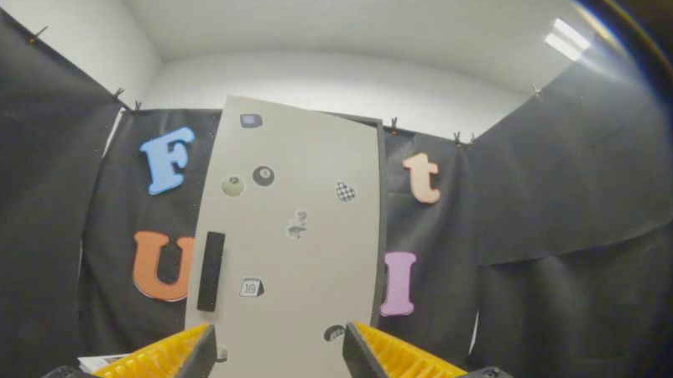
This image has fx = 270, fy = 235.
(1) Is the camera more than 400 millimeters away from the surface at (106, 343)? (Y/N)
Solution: Y
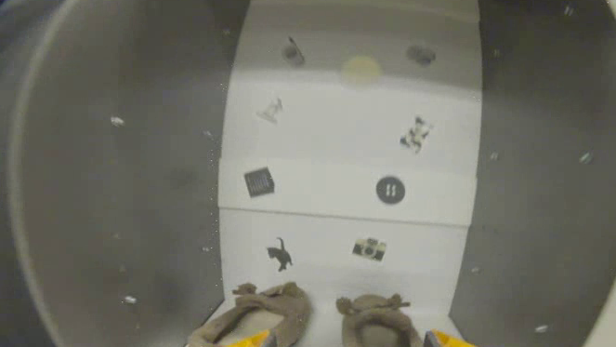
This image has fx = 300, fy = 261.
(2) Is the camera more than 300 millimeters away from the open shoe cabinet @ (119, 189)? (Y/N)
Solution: N
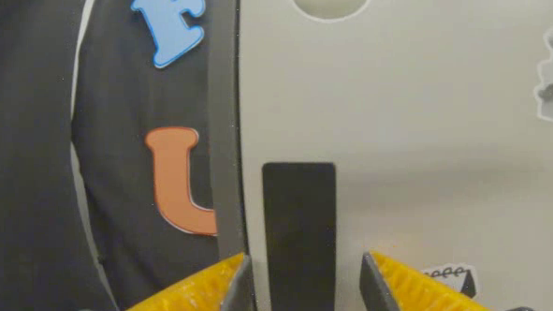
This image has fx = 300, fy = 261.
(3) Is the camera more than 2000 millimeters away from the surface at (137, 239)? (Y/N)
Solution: N
